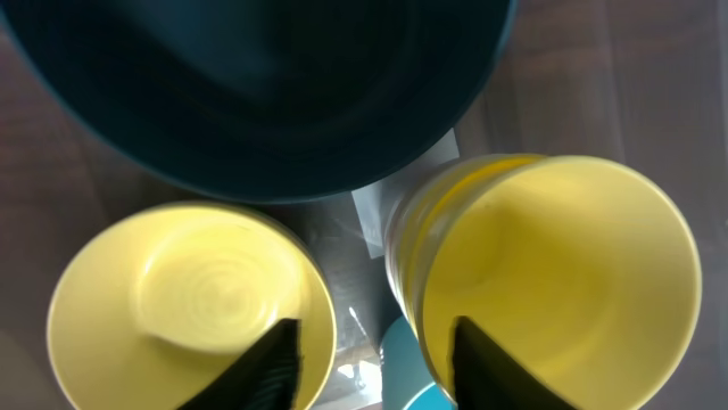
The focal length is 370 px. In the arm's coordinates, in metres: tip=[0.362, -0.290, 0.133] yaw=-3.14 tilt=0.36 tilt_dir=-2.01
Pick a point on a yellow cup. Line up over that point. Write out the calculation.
Yellow cup: at (552, 254)
Going straight down, the gripper lands at: (329, 230)
Gap right in the picture ≈ 0.082 m
Gap up in the picture ≈ 0.008 m, after correcting for the viewing angle (in raw pixels, the point is below the landing spot)
Picture right, in the arm's axes = (cos(yaw), sin(yaw)) = (cos(-3.14), sin(-3.14)) = (-1.000, -0.002)
Picture up, in the arm's axes = (-sin(yaw), cos(yaw)) = (0.002, -1.000)
Move = gap right × picture right + gap up × picture up = 0.082 × (-1.000, -0.002) + 0.008 × (0.002, -1.000) = (-0.082, -0.008) m
New position = tip + move = (0.362, -0.290) + (-0.082, -0.008) = (0.280, -0.298) m
Distance to move = √((-0.082)² + (-0.008)²) = 0.082 m
Lined up already (within 0.02 m)? 0.082 ≥ 0.02, so no
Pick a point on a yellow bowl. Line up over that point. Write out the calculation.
Yellow bowl: at (188, 278)
Going straight down, the gripper lands at: (329, 230)
Gap right in the picture ≈ -0.078 m
Gap up in the picture ≈ -0.022 m
Picture right, in the arm's axes = (cos(yaw), sin(yaw)) = (cos(-3.14), sin(-3.14)) = (-1.000, -0.002)
Picture up, in the arm's axes = (-sin(yaw), cos(yaw)) = (0.002, -1.000)
Move = gap right × picture right + gap up × picture up = -0.078 × (-1.000, -0.002) + (-0.022) × (0.002, -1.000) = (0.078, 0.022) m
New position = tip + move = (0.362, -0.290) + (0.078, 0.022) = (0.440, -0.268) m
Distance to move = √(0.078² + 0.022²) = 0.081 m
Lined up already (within 0.02 m)? 0.081 ≥ 0.02, so no
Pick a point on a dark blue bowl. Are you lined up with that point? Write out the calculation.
Dark blue bowl: at (274, 100)
Going straight down, the gripper lands at: (329, 230)
Gap right in the picture ≈ -0.030 m
Gap up in the picture ≈ 0.073 m
Picture right, in the arm's axes = (cos(yaw), sin(yaw)) = (cos(-3.14), sin(-3.14)) = (-1.000, -0.002)
Picture up, in the arm's axes = (-sin(yaw), cos(yaw)) = (0.002, -1.000)
Move = gap right × picture right + gap up × picture up = -0.030 × (-1.000, -0.002) + 0.073 × (0.002, -1.000) = (0.030, -0.073) m
New position = tip + move = (0.362, -0.290) + (0.030, -0.073) = (0.392, -0.363) m
Distance to move = √(0.030² + (-0.073)²) = 0.079 m
Lined up (within 0.02 m)? 0.079 ≥ 0.02, so no
